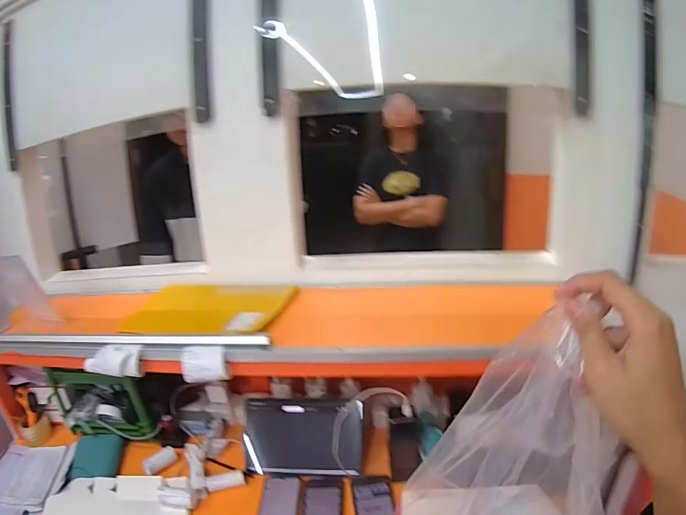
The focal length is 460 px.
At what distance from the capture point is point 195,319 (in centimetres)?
86.6

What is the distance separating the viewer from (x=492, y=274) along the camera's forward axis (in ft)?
3.016

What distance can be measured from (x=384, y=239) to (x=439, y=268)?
1.361 m

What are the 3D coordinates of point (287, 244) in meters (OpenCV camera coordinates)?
(-0.122, -0.029, 0.990)

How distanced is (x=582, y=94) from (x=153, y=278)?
1.074 metres

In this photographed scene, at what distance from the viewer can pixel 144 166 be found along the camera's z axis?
146.9 centimetres

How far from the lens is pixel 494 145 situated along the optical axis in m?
2.452

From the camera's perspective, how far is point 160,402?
97.4 cm

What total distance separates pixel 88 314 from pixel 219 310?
319 millimetres

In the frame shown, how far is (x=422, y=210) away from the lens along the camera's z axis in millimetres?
1947

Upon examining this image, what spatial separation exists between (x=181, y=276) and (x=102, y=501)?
555mm

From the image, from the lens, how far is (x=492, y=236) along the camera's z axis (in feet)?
8.503

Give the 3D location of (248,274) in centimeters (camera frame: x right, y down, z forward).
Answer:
(-21.2, 3.6, 100.5)

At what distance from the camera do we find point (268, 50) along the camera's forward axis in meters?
0.899

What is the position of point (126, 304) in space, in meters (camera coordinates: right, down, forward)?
(-0.487, 0.091, 0.936)

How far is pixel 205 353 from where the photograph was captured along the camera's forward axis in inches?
30.18
